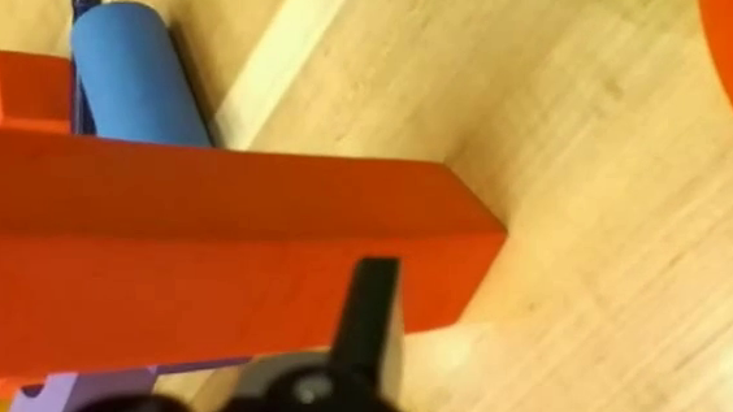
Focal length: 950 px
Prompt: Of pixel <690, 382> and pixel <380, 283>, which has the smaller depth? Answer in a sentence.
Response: Of pixel <690, 382> and pixel <380, 283>, the shallower in depth is pixel <380, 283>.

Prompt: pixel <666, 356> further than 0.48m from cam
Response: no

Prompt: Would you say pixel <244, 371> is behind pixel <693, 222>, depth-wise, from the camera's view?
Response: yes

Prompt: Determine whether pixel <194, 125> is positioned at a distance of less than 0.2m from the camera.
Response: no

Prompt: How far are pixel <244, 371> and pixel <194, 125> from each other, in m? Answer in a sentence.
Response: Measured point to point, pixel <244, 371> and pixel <194, 125> are 0.095m apart.

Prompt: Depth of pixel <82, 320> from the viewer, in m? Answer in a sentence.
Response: Pixel <82, 320> sits 0.196m from the camera.

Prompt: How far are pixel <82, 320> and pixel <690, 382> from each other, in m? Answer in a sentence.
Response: Pixel <690, 382> lies at a distance from pixel <82, 320> of about 0.138m.

